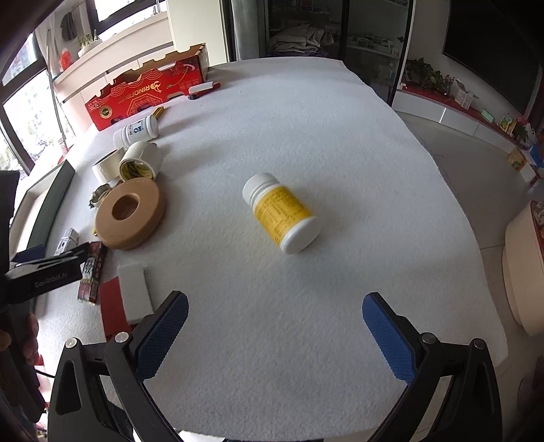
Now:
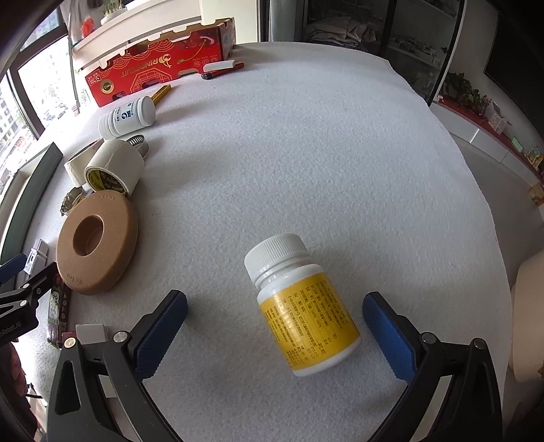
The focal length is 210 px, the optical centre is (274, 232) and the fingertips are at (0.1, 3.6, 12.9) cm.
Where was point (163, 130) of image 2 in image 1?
[168, 138]
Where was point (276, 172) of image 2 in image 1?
[256, 153]
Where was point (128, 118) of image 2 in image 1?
[139, 132]
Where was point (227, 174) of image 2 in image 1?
[223, 158]
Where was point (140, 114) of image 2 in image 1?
[149, 128]
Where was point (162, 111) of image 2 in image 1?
[163, 126]
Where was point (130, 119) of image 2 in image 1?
[141, 133]
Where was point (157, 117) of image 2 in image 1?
[160, 131]
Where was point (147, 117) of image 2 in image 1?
[154, 130]
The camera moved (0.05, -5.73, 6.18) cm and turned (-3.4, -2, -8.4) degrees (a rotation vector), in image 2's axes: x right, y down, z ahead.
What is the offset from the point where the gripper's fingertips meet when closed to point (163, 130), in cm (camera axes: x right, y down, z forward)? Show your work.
In image 1: (168, 138)
Lens distortion: noticeable, but triangulation still works here
Without the rotation = (168, 138) rotated by (3.4, 2, 8.4) degrees = (190, 110)
Shift in x = 190 − 163 = 27 px
Pixels from centre = 190 − 274 = -84 px
Depth = (focal length × move right − pixels from centre × move ahead) ÷ shift = (210 × 0.05 − (-84) × 6.18) ÷ 27 = (10.5 − (-519.12)) ÷ 27 = 529.62 ÷ 27 = 19.6 cm
Right of the camera ≈ -12.8 cm
Down from the camera ≈ -11.8 cm
From the fingertips = (right, down, depth) − fingertips = (-12.8, -11.8, 19.6) − (0.1, 3.6, 12.9) = (-12.9, -15.4, 6.7) cm
Between the fingers? no
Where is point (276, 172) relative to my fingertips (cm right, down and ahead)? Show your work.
In image 1: (256, 153)
Lens distortion: too large to triangulate
Depth by eye ≈ 15.2 cm
Right of the camera = (x − centre x) × depth ÷ focal length = (276 − 274) × 15.2 ÷ 210 = 0.1 cm
Down from the camera = (y − centre y) × depth ÷ focal length = (172 − 232) × 15.2 ÷ 210 = -4.3 cm
From the fingertips = (right, down, depth) − fingertips = (0.1, -4.3, 15.2) − (0.1, 3.6, 12.9) = (0.0, -7.9, 2.3) cm
Between the fingers? no
